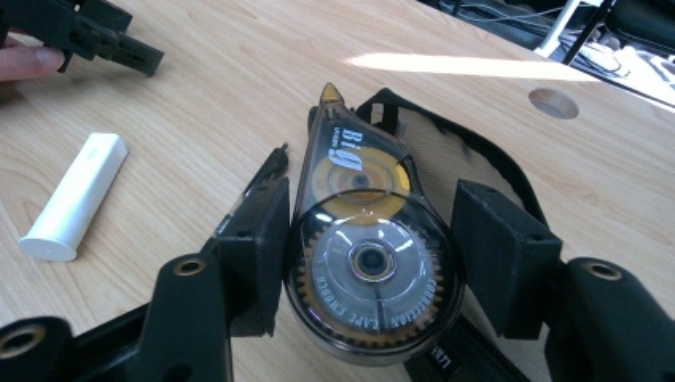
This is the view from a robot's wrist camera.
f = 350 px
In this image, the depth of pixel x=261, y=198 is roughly 89 mm.
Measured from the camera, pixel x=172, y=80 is 315 mm away.
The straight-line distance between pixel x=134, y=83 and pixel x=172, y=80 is 32 mm.
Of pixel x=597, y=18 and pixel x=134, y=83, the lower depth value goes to pixel x=134, y=83.
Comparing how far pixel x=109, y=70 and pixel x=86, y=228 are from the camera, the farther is pixel x=109, y=70.
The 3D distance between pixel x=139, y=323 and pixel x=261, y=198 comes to 38 mm.
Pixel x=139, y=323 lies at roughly 66 mm from the camera.
